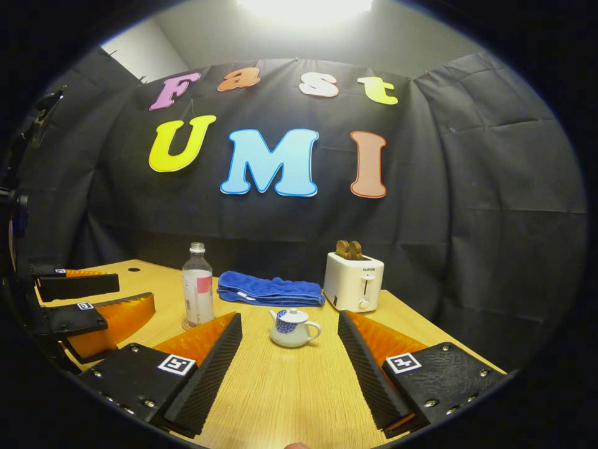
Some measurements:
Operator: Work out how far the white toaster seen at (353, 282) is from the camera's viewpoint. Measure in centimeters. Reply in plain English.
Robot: Measured from the camera, the white toaster seen at (353, 282) is 48 cm away.
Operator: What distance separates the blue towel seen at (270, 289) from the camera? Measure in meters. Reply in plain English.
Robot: Seen from the camera, the blue towel seen at (270, 289) lies at a depth of 0.56 m.
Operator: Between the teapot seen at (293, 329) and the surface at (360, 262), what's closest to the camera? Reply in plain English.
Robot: Between the teapot seen at (293, 329) and the surface at (360, 262), the one more in the foreground is the teapot seen at (293, 329).
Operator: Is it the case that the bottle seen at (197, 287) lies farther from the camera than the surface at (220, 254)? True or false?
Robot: False
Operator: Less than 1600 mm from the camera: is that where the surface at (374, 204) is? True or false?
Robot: True
